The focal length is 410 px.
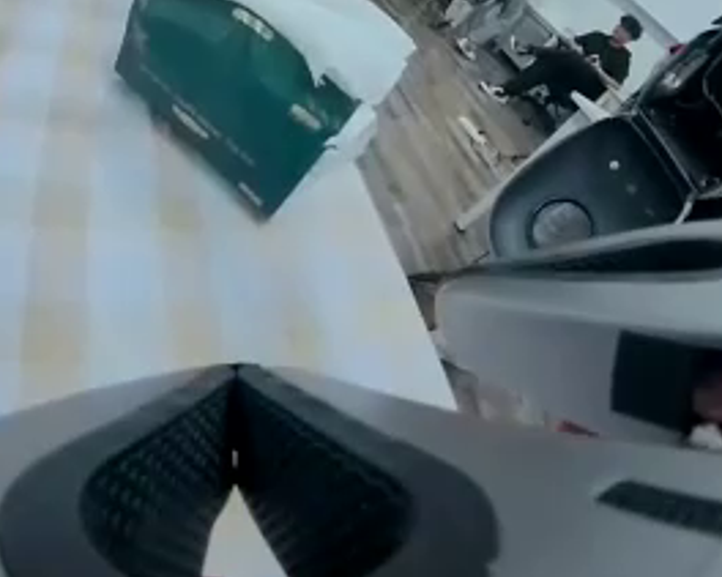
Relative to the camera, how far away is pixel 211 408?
3.86 inches

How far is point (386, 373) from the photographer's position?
0.278 metres

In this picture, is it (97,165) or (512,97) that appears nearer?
(97,165)

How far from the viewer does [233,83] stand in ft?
0.682

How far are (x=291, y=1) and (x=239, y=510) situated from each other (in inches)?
10.49

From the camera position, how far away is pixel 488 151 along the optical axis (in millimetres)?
2674

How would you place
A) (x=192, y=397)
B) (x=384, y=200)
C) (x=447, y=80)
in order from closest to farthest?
(x=192, y=397), (x=384, y=200), (x=447, y=80)

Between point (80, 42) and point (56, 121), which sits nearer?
point (56, 121)

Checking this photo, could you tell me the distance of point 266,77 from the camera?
203mm

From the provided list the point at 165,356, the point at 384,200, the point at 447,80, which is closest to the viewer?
the point at 165,356

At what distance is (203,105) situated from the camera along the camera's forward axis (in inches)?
8.70

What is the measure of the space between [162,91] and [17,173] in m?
0.108

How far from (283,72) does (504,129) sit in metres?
3.308

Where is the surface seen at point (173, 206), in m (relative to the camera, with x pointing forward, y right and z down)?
(0.228, -0.112, -0.046)

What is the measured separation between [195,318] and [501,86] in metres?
3.783

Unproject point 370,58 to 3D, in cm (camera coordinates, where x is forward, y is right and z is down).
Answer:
(20.2, 1.1, -12.1)

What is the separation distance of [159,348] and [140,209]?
8.4 centimetres

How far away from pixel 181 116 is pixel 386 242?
18.6cm

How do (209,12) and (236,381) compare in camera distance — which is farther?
(209,12)

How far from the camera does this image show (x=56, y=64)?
0.677 ft

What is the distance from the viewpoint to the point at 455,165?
229.2 cm

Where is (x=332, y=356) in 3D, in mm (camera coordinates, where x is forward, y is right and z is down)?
(257, -16, 41)

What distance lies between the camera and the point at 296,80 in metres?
0.205
